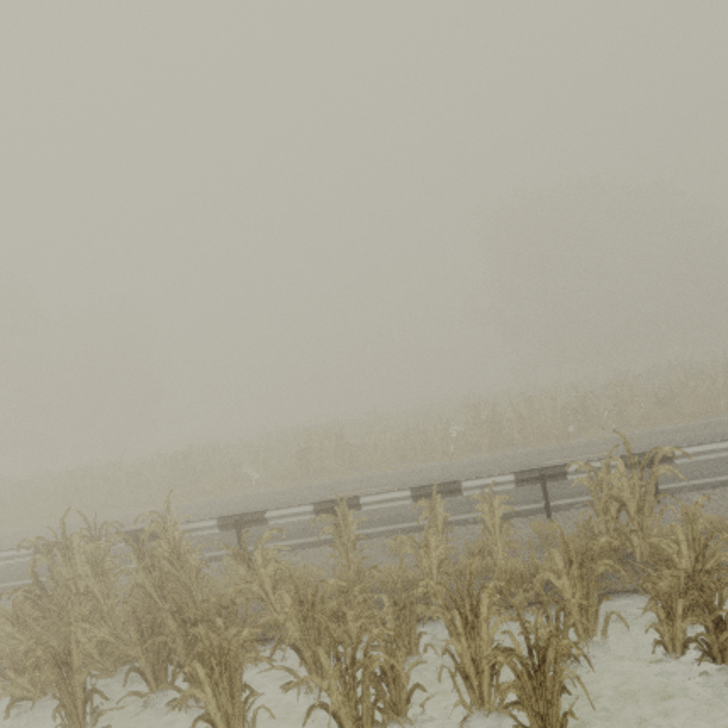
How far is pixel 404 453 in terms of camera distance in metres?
20.7

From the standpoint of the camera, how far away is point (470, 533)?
974 cm

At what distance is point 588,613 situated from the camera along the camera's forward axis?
573cm

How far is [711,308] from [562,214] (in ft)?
48.3

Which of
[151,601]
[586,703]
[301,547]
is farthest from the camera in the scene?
[301,547]

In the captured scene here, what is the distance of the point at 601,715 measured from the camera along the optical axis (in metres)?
5.18

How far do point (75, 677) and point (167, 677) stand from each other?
111 centimetres

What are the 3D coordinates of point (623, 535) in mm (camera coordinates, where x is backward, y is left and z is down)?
(-7043, -3591, 2387)

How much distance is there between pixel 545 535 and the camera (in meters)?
8.02

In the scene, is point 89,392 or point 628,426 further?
point 89,392

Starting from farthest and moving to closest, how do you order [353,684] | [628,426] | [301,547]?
[628,426] → [301,547] → [353,684]

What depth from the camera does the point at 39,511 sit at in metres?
22.5

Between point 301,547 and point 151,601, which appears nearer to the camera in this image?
point 151,601

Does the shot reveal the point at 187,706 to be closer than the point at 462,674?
No

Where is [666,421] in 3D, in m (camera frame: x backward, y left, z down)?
(-18.34, -10.65, 2.11)
